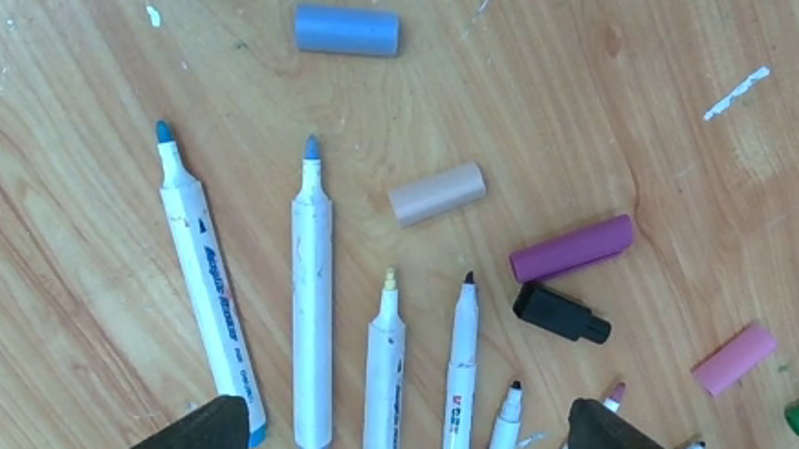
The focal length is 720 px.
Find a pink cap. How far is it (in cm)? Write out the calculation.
Location: (737, 358)
Edges: (702, 386), (769, 332)
Span in the image = √((769 − 702)² + (386 − 332)²) = 86 px
Actual span ≈ 3.1 cm
Distance from the camera = focal length × actual span ÷ span in the image = 720 × 3.1 ÷ 86 = 26.0 cm
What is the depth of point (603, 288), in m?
0.256
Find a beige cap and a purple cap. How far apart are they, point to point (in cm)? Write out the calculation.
Beige cap: pixel (448, 191), depth ≈ 22.8 cm
Purple cap: pixel (598, 242), depth ≈ 23.9 cm
Difference in the image plane ≈ 5.3 cm
Depth difference = 23.9 − 22.8 = 1.1 cm
Distance = √(difference in the image plane² + depth difference²) = √(5.3² + 1.1²) = 5.4 cm
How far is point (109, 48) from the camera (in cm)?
21.1
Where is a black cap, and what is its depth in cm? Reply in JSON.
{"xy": [541, 306], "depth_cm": 24.3}
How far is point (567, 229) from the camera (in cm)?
24.7
